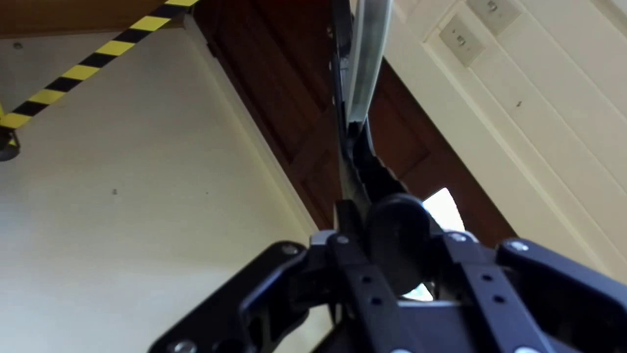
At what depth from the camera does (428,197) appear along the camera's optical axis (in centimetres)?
113.6

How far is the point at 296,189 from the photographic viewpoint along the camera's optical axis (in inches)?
69.94

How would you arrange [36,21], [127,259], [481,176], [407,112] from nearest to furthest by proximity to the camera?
[481,176]
[407,112]
[127,259]
[36,21]

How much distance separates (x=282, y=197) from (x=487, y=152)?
3.494 feet

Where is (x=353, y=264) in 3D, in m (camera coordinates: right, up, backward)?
(0.011, -0.025, -0.107)

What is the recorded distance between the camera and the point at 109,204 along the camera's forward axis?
58.57 inches

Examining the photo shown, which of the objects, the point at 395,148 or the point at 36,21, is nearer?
the point at 395,148

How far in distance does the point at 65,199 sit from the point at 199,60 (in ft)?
3.340

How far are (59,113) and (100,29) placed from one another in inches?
21.60

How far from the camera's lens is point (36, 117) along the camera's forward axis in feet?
5.112

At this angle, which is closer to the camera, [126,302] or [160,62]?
[126,302]

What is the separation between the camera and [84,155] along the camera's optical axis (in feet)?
5.084

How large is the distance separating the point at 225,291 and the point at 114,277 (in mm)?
1512

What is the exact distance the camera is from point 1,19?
158.7 centimetres

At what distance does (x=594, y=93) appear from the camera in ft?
2.410

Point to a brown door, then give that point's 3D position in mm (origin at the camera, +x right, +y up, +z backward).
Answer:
[294, 84], at (-95, 408, -1542)

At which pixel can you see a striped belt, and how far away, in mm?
(81, 73), 838 mm

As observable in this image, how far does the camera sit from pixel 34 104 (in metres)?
0.850

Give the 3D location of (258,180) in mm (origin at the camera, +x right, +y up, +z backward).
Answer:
(-288, -8, -1794)
